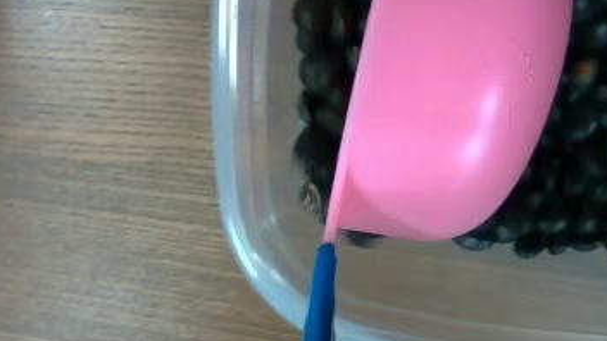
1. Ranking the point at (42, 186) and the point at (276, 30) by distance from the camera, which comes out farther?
the point at (42, 186)
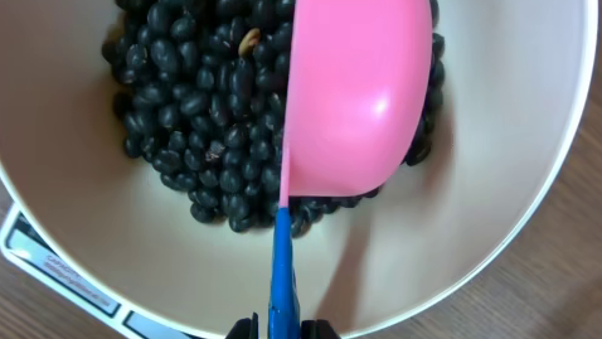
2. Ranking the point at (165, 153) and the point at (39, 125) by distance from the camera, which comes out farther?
the point at (165, 153)
